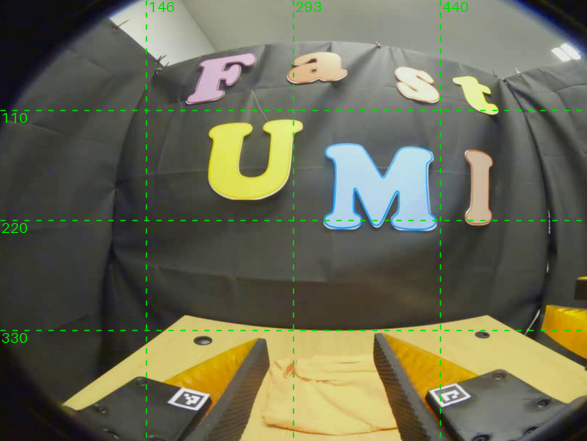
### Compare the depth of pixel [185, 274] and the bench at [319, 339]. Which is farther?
pixel [185, 274]

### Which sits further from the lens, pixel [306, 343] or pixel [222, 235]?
pixel [222, 235]

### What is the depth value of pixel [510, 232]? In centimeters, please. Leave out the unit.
62.8

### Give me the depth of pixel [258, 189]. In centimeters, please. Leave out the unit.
76.7

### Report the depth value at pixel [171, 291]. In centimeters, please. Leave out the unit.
78.6

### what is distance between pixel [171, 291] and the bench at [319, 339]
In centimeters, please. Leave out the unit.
59.8

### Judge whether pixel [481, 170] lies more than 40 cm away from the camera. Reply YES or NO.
YES

